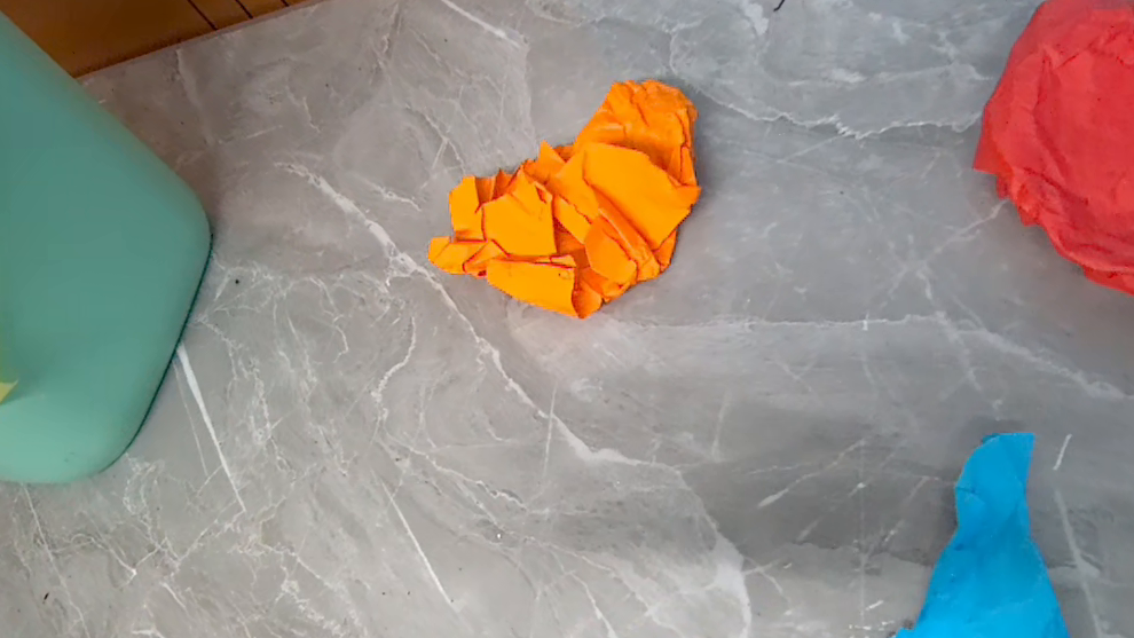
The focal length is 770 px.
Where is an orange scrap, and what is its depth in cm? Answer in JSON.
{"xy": [565, 229], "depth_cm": 33.5}
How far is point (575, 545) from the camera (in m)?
0.290
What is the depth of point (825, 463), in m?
0.262
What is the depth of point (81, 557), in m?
0.405
